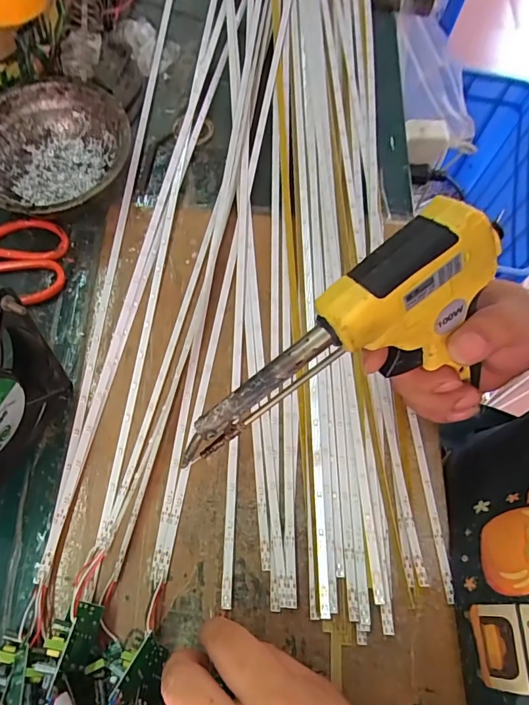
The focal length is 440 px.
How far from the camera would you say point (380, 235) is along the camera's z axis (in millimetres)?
414

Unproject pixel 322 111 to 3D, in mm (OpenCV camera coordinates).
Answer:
(47, -204, 462)

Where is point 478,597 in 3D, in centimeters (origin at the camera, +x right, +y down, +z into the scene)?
(12.3, 14.3, 24.6)

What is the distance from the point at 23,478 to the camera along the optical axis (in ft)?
0.903

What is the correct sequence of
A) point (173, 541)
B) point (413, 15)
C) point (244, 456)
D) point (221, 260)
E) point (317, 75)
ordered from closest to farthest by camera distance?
point (173, 541) → point (244, 456) → point (221, 260) → point (317, 75) → point (413, 15)

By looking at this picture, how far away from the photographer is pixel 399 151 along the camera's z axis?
1.563 ft

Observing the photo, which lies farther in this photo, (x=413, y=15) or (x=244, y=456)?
(x=413, y=15)

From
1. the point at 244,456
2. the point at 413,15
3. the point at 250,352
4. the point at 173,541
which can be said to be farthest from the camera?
the point at 413,15

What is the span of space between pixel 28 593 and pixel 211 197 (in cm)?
33.9

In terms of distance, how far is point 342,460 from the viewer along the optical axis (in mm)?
301

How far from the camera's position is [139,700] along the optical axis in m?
0.193

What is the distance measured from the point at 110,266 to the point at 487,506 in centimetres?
32.1

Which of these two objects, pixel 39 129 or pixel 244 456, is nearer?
pixel 244 456

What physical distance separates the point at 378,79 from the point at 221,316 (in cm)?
30.4

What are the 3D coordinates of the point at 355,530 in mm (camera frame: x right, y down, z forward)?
(59, 117, 276)

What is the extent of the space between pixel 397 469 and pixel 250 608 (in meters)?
0.136

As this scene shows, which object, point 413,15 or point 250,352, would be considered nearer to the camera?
point 250,352

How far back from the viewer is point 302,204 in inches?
16.43

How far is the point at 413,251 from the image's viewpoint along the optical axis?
9.04 inches

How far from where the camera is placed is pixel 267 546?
10.58 inches

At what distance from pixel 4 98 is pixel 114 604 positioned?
1.308 feet

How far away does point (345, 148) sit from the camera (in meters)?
0.444

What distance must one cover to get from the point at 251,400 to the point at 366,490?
0.355 feet
